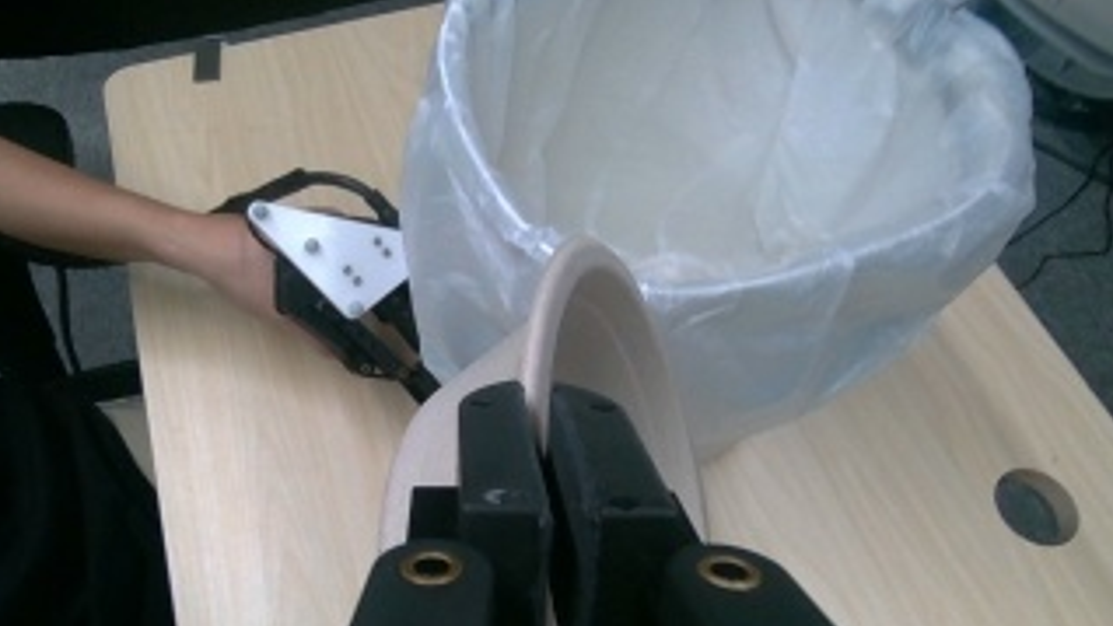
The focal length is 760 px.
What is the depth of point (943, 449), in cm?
48.1
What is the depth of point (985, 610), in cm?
43.6
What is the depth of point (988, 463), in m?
0.477
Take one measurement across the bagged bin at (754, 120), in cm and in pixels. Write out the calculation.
Real size ~ 22.6 cm
Edge pixels: (404, 213), (1023, 213)
Size in the image = 1023 - 404 = 619 px
